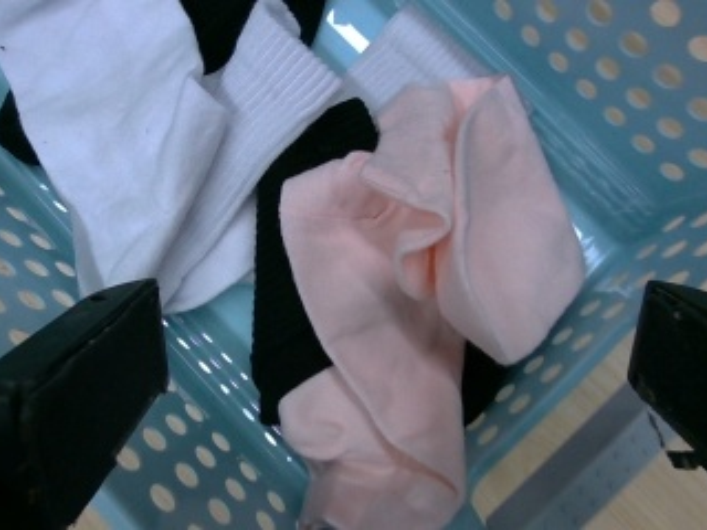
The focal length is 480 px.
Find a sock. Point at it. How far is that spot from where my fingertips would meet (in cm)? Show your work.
Where the fingertips would meet: pixel (392, 292), depth ≈ 11.2 cm
Sock: pixel (275, 89), depth ≈ 17.2 cm
Ahead = object depth − fingertip depth = 17.2 − 11.2 = 6.0 cm
Right of the fingertips ≈ -3.7 cm
Down from the fingertips ≈ -7.0 cm
Total distance = √(ahead² + right² + down²) = √(6.0² + (-3.7)² + (-7.0)²) = 9.9 cm
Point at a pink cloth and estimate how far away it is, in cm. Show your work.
Position in the image: (431, 241)
Edge pixels: (303, 302), (568, 302)
Apparent span = 568 − 303 = 265 px
Actual span ≈ 9.7 cm
Depth = focal length × actual span / apparent span = 480 × 9.7 / 265 = 17.6 cm
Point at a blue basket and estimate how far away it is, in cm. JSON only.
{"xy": [672, 87], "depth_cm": 15.3}
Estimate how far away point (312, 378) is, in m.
0.17
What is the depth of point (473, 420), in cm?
17.5
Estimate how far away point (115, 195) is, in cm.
17.7
